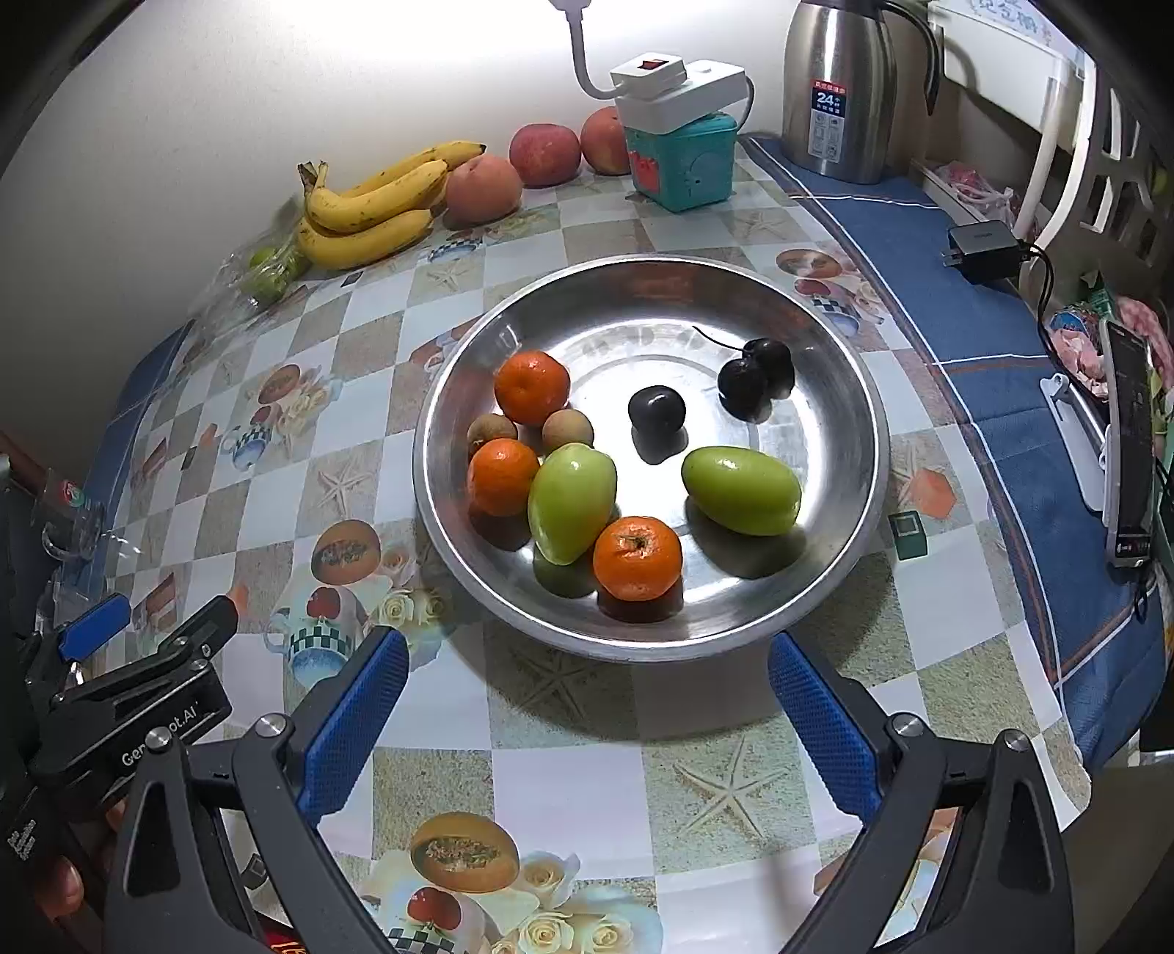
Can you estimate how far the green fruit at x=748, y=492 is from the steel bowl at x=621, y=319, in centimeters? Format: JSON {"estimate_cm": 14.9}
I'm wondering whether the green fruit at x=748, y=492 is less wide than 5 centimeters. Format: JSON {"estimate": true}
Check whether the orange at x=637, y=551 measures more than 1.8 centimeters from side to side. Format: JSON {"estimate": true}
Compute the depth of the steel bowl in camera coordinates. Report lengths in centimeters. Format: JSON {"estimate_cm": 26.7}
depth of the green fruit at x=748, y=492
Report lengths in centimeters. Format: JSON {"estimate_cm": 17.9}
